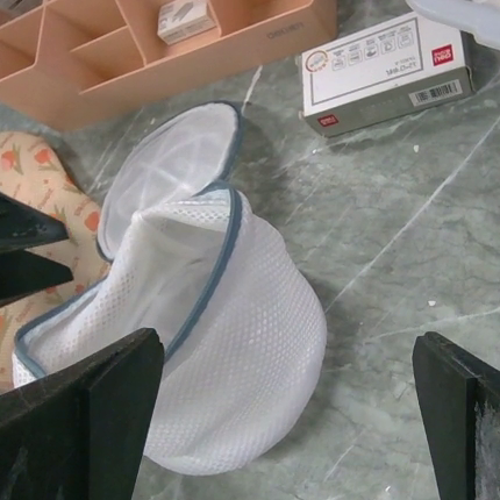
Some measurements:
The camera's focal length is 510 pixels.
The small white box near 391,70 sits 10 inches from the gripper's fingertips.
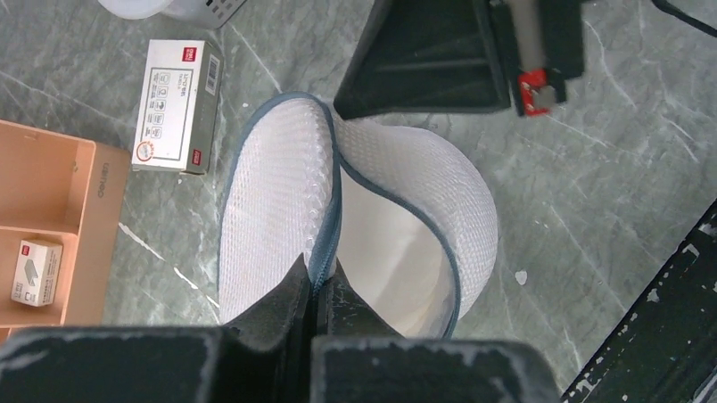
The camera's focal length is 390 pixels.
The small white box near 37,265 sits 12 inches from the gripper's fingertips.
